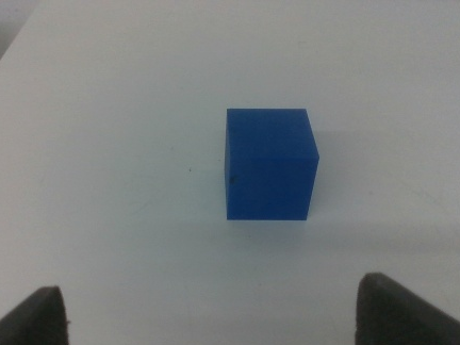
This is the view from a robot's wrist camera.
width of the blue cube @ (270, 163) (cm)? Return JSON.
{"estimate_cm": 4.9}
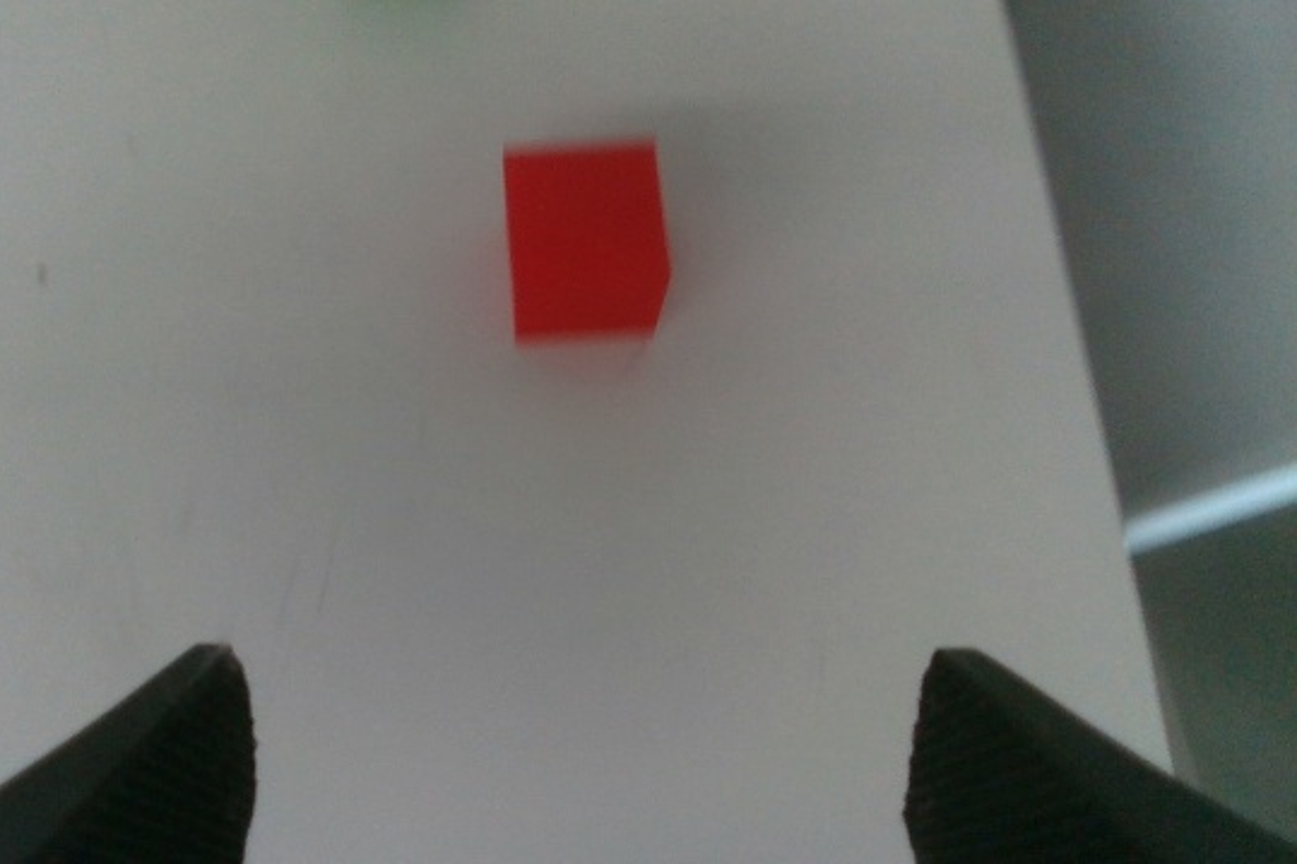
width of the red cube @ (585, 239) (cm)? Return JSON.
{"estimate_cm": 4.9}
